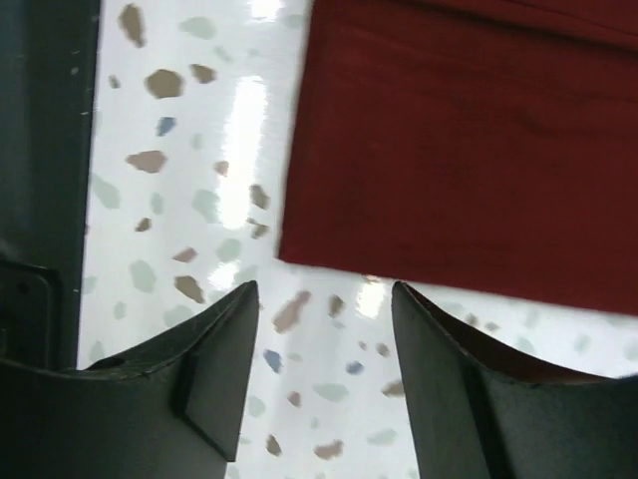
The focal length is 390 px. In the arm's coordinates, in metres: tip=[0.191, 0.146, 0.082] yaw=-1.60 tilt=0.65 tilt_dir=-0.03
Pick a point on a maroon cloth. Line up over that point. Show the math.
Maroon cloth: pixel (466, 142)
Going straight down, the gripper lands at: (324, 250)
Gap right in the picture ≈ 0.073 m
Gap up in the picture ≈ 0.058 m
Picture right, in the arm's axes = (cos(yaw), sin(yaw)) = (cos(-1.60), sin(-1.60)) = (-0.029, -1.000)
Picture up, in the arm's axes = (-sin(yaw), cos(yaw)) = (1.000, -0.029)
Move = gap right · picture right + gap up · picture up = 0.073 · (-0.029, -1.000) + 0.058 · (1.000, -0.029) = (0.056, -0.075) m
Goal = tip + move = (0.191, 0.146) + (0.056, -0.075) = (0.247, 0.071) m
Distance to move = √(0.056² + (-0.075)²) = 0.094 m
Lined up before the move (within 0.02 m)? 0.094 ≥ 0.02, so no
